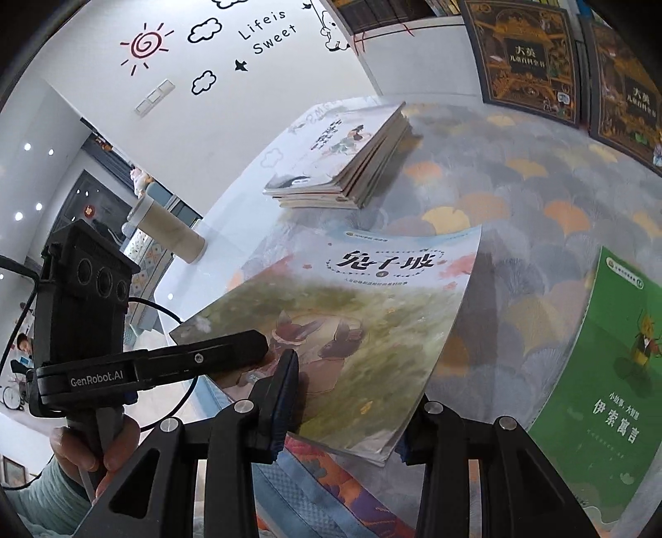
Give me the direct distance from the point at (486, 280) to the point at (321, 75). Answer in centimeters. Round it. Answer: Somewhere around 193 centimeters.
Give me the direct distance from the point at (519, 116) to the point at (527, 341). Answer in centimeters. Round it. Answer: Somewhere around 39 centimeters.
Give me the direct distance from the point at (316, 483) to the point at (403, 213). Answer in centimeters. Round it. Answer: Somewhere around 30 centimeters.
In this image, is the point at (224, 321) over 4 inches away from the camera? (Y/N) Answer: Y
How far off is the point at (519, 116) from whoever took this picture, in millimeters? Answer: I'd estimate 268 millimeters.
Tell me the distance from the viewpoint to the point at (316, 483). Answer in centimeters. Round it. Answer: Looks like 19 centimeters.
